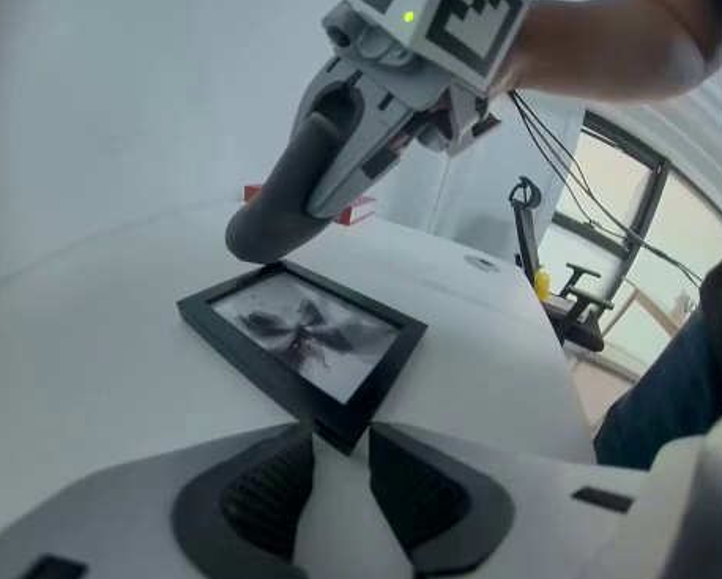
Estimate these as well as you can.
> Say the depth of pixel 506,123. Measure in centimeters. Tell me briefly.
The camera sees pixel 506,123 at a depth of 130.2 cm.
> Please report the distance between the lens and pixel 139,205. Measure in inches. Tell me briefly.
The estimated depth of pixel 139,205 from the camera is 11.3 in.
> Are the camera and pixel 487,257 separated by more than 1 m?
no
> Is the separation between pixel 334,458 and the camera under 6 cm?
no
